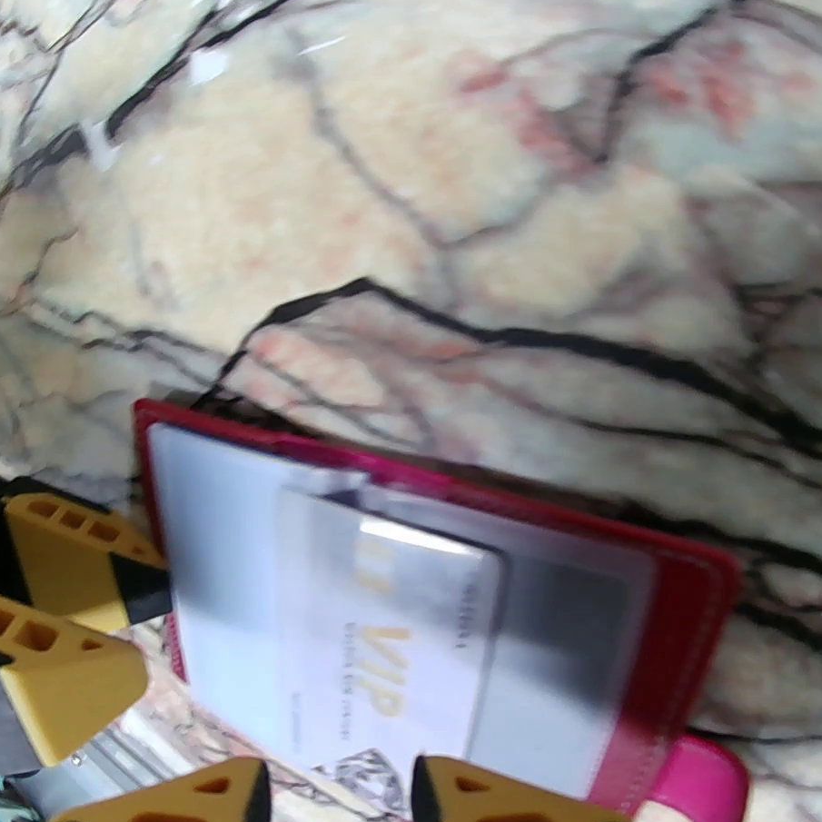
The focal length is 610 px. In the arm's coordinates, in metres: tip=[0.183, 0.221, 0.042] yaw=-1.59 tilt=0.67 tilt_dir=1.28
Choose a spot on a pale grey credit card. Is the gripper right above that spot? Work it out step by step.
Pale grey credit card: pixel (403, 635)
Where the gripper would land: (459, 638)
Error right in the picture ≈ -0.013 m
Error up in the picture ≈ -0.004 m
Picture right, in the arm's axes = (cos(yaw), sin(yaw)) = (cos(-1.59), sin(-1.59)) = (-0.019, -1.000)
Picture up, in the arm's axes = (-sin(yaw), cos(yaw)) = (1.000, -0.019)
Move = error right · picture right + error up · picture up = -0.013 · (-0.019, -1.000) + (-0.004) · (1.000, -0.019) = (-0.004, 0.013) m
Target = tip + move = (0.183, 0.221) + (-0.004, 0.013) = (0.179, 0.234) m
Length of the move = √((-0.004)² + 0.013²) = 0.014 m
Lined up (within 0.02 m)? 0.014 < 0.02, so yes
